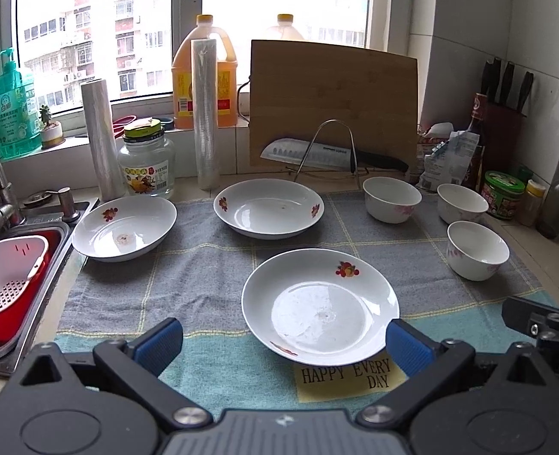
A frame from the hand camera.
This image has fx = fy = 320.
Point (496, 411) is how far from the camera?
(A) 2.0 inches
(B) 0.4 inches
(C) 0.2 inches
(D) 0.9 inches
(A) 2.0 inches
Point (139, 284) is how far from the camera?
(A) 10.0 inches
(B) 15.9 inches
(B) 15.9 inches
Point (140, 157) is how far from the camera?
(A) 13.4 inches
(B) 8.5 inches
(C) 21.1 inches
(C) 21.1 inches
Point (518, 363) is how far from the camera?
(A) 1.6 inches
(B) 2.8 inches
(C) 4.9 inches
(B) 2.8 inches
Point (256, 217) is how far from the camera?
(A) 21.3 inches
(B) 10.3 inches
(A) 21.3 inches
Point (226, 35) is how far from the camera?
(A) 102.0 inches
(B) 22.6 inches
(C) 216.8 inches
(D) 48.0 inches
(B) 22.6 inches
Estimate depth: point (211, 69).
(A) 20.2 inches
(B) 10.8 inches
(A) 20.2 inches
